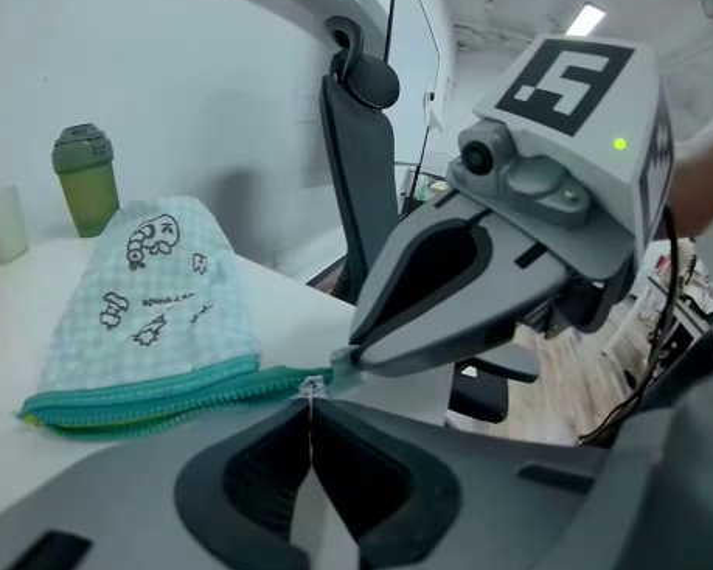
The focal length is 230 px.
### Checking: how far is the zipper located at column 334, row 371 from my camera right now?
Somewhere near 12.7 cm.

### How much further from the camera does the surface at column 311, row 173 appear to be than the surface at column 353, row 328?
91.6 cm behind.

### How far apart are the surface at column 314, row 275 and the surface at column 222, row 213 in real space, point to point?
Looks like 88.7 cm.

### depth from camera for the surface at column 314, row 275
152.7 cm or so.

